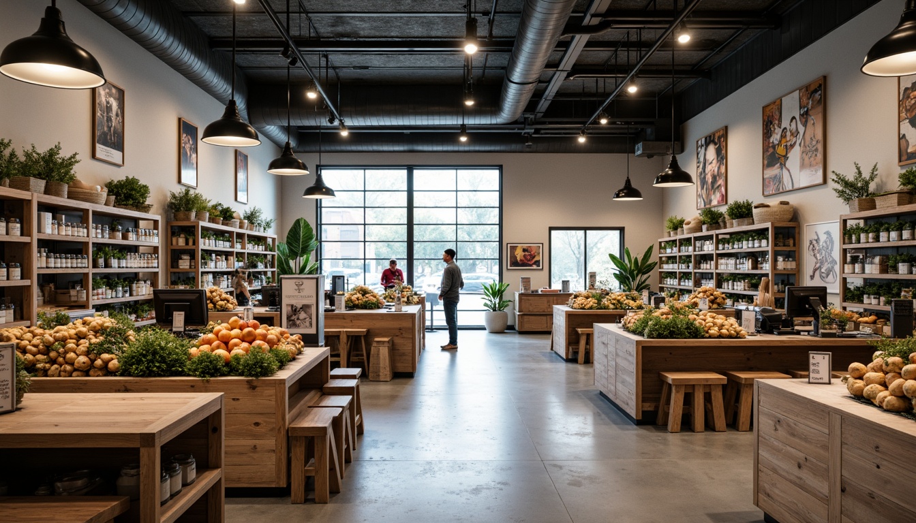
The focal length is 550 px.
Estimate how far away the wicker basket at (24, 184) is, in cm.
455.9
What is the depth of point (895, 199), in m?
5.396
